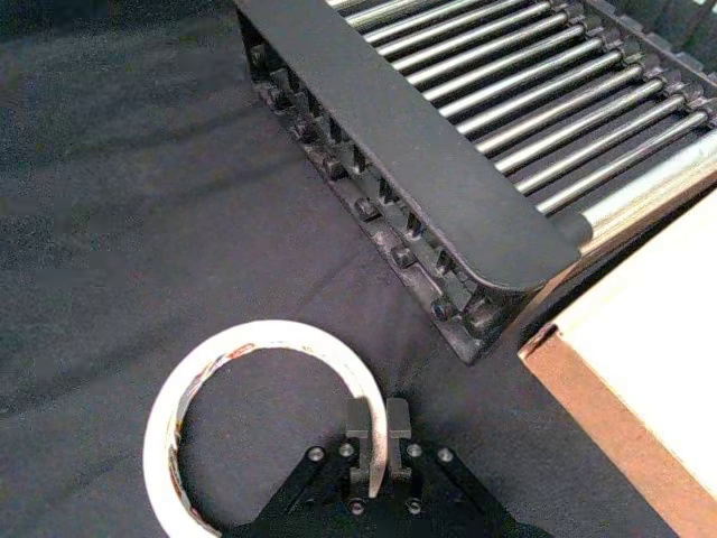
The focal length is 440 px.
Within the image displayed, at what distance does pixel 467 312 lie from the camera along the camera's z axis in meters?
0.172

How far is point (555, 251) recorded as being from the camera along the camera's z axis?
0.395 ft

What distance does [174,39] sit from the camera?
30.7 centimetres

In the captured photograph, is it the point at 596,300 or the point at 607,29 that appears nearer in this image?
the point at 596,300

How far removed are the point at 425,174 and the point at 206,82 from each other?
216 mm

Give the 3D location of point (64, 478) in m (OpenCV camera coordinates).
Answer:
(-0.117, 0.079, 0.171)

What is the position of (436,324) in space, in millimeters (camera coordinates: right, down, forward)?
(34, 22, 201)

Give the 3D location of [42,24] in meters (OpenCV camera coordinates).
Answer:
(-0.229, -0.180, 0.314)

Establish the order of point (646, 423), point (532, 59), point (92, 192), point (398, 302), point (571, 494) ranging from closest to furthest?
point (646, 423) < point (571, 494) < point (398, 302) < point (92, 192) < point (532, 59)

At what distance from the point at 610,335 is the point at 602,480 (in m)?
0.063

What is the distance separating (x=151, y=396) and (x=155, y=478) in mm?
34

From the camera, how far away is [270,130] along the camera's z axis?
265mm

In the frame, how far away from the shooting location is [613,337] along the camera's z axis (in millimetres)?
200

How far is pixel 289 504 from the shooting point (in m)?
0.135

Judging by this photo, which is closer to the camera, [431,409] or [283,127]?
[431,409]

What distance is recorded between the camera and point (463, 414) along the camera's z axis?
0.185 metres

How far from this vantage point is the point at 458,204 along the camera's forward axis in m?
0.129

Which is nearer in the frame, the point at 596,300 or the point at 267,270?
the point at 596,300

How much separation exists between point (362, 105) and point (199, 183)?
0.431ft

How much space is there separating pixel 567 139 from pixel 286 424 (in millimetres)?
210

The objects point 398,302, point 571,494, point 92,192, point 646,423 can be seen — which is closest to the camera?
point 646,423

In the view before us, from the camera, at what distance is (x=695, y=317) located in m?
0.205

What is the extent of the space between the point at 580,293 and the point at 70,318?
242 mm
